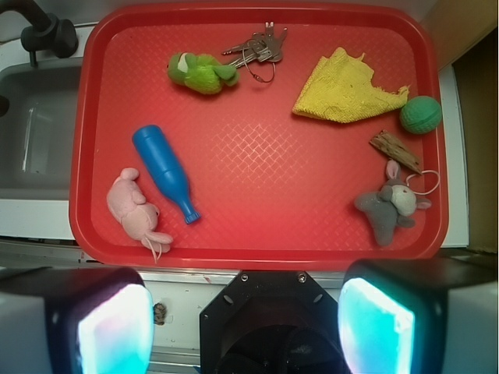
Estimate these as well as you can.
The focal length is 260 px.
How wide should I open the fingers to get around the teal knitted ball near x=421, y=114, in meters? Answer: 0.042 meters
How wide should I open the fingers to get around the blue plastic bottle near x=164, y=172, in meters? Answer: 0.033 meters
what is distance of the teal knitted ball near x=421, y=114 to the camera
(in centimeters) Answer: 25.5 centimeters
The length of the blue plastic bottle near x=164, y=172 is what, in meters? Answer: 0.112 meters
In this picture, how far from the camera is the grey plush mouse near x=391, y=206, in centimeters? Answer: 26.0 centimeters
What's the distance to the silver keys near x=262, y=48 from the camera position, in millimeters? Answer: 298 millimeters
